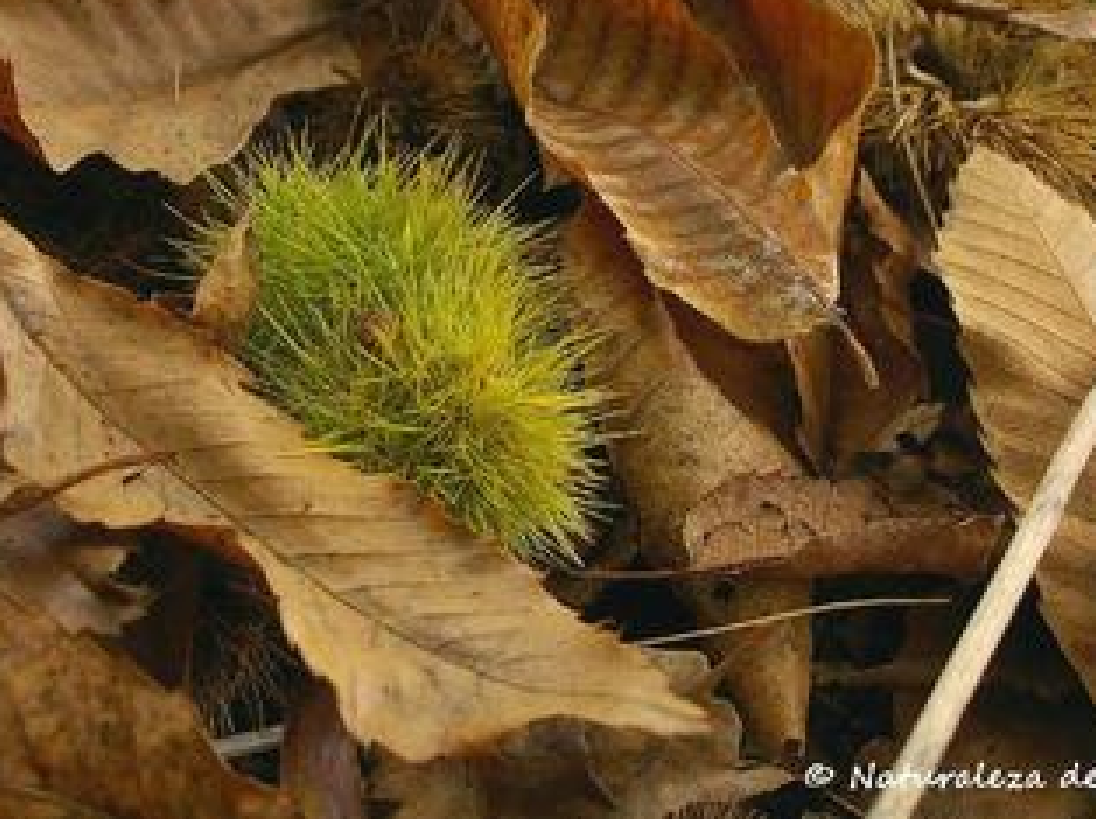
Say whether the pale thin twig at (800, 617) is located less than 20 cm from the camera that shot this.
No.
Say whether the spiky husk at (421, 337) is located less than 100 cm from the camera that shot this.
Yes.
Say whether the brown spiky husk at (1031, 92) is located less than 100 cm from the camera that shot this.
Yes.
